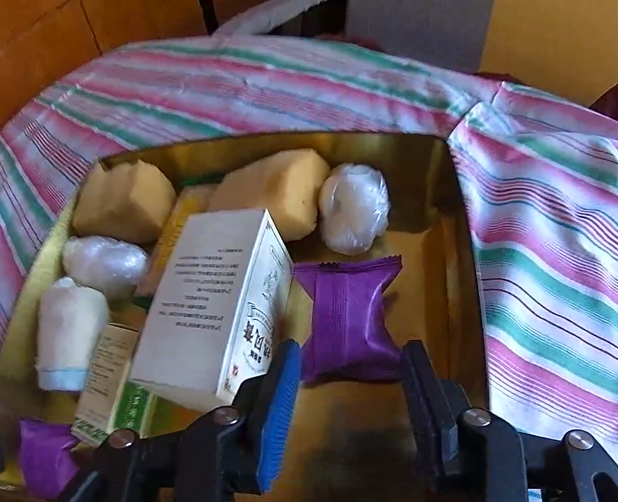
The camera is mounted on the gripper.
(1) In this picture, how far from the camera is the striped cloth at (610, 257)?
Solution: Somewhere near 192 millimetres.
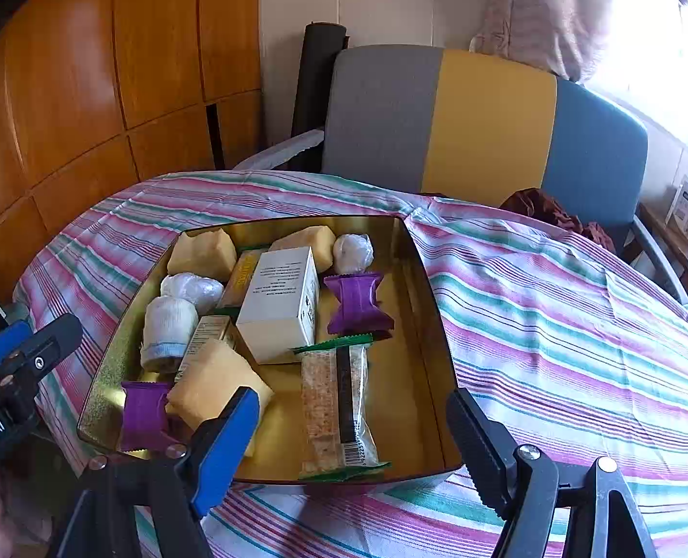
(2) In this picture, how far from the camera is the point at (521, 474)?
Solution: Somewhere near 56 millimetres.
